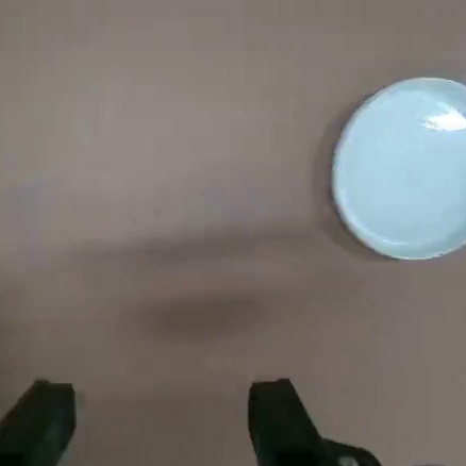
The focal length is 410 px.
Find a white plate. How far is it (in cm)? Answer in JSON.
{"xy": [422, 176], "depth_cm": 44.3}
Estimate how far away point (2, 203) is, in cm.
43.0
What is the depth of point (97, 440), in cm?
47.8
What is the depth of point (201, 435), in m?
0.483
